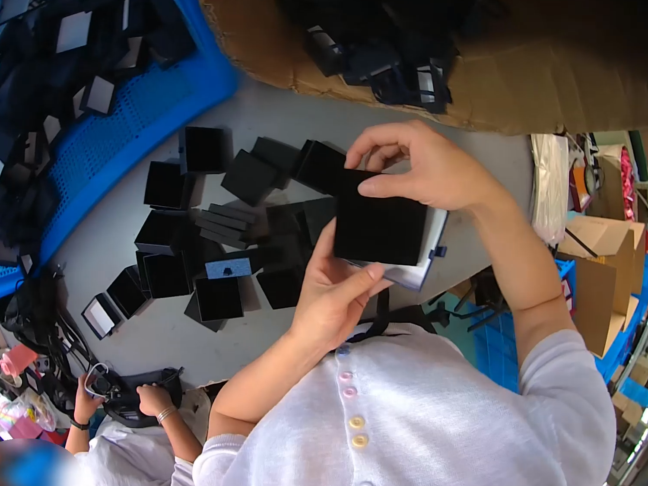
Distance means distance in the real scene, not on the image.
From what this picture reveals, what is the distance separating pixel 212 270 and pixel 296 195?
217mm

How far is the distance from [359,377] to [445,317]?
139.2 cm

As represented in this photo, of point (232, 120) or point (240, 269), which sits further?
point (232, 120)

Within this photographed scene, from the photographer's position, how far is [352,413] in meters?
0.203

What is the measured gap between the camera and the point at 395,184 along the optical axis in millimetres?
209

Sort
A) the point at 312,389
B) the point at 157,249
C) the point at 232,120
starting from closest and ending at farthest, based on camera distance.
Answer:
the point at 312,389 < the point at 157,249 < the point at 232,120

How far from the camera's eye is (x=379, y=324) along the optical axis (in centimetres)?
40.5

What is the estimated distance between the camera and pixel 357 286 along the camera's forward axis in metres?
0.234

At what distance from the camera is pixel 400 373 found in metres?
0.210

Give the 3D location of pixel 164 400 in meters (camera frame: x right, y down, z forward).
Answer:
(-0.363, 0.357, 0.451)

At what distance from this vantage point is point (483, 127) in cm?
53.8

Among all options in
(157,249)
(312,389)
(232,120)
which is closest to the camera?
(312,389)

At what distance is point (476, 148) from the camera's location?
600 millimetres

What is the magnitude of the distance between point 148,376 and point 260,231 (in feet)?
1.561

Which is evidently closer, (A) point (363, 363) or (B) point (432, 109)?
(A) point (363, 363)

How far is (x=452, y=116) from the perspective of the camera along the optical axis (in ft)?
1.779

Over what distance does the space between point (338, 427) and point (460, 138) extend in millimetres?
664

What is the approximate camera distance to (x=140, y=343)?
0.497 metres

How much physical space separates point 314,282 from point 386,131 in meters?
0.153

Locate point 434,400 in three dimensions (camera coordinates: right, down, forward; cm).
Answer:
(8.9, 12.4, 17.3)

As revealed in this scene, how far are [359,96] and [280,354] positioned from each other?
519 mm

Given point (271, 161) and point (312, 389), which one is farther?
point (271, 161)

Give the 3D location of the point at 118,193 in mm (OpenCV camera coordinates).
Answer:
(-442, -113, 447)
